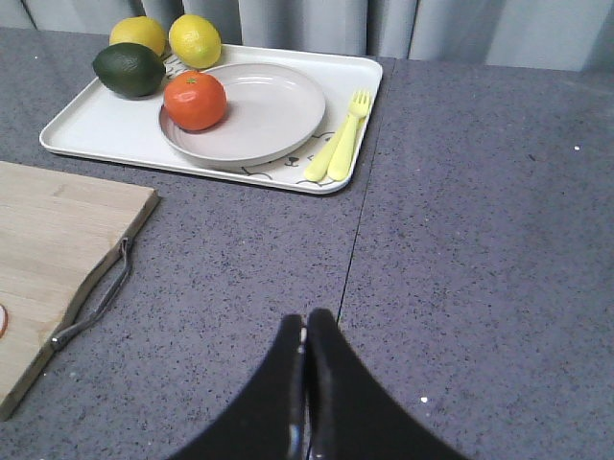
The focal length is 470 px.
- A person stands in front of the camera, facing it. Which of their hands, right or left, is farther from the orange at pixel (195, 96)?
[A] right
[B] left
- B
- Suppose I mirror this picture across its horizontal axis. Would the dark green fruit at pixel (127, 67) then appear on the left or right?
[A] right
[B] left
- B
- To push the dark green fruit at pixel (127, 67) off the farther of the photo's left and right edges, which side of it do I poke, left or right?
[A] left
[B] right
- A
